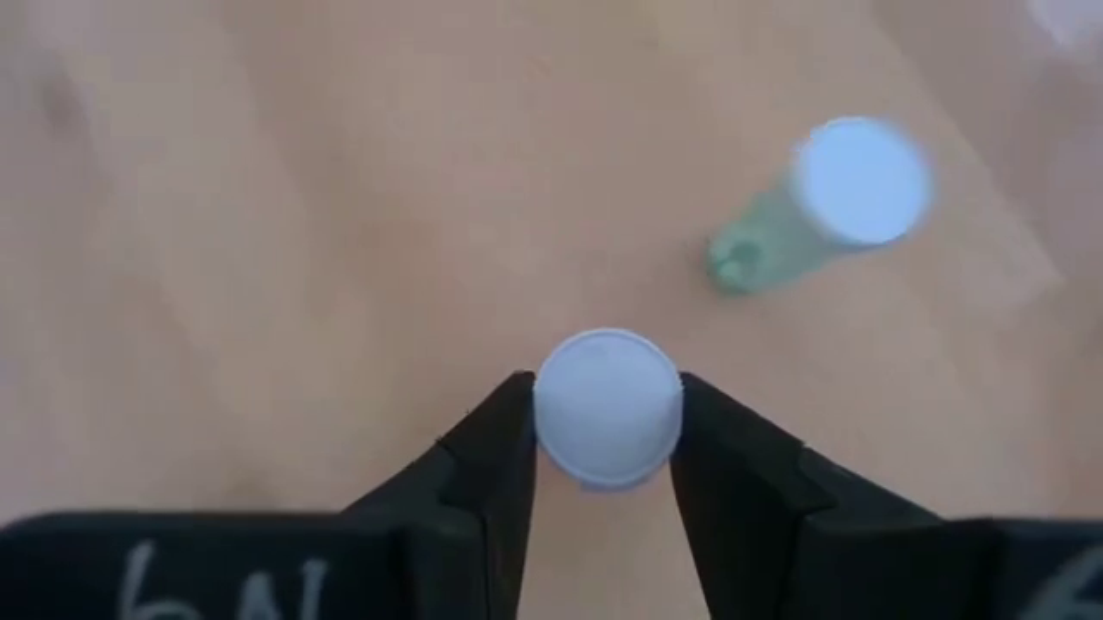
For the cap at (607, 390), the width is 2.5 cm.
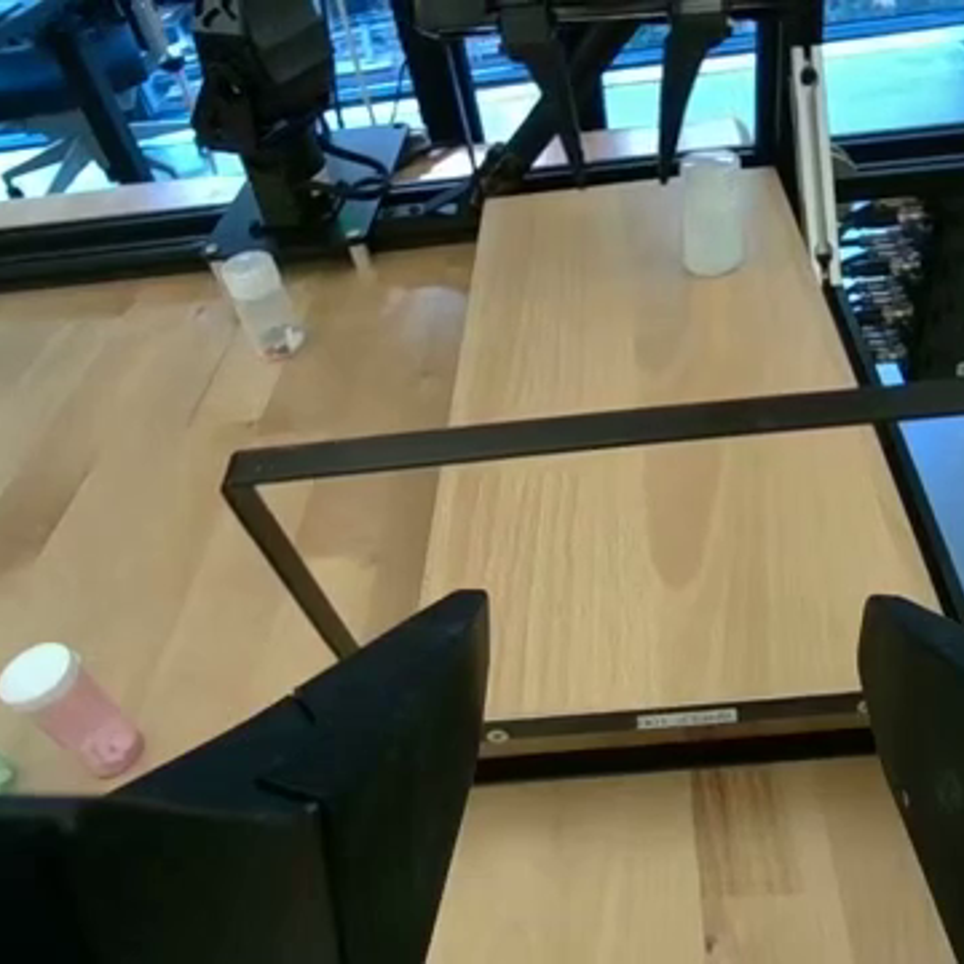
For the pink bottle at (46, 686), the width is 2.6 cm.
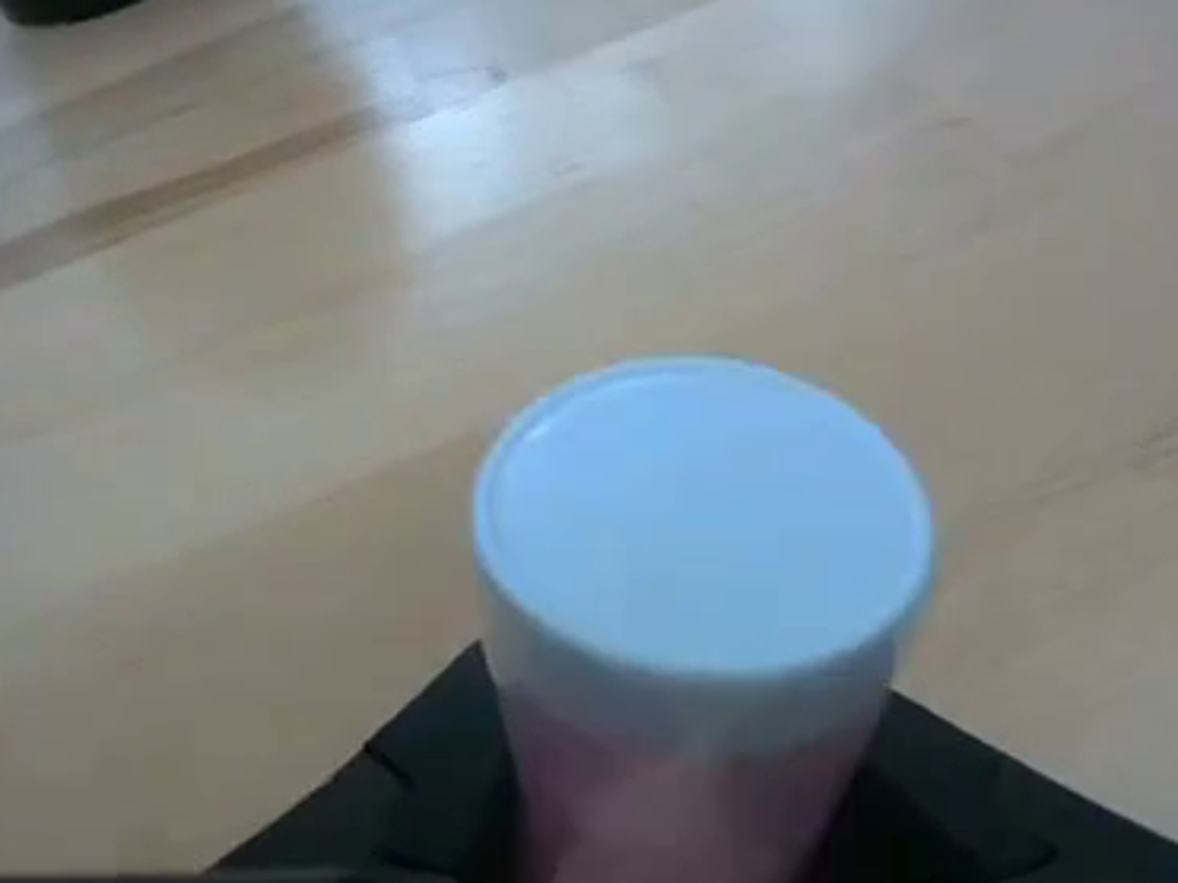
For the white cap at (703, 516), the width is 2.7 cm.
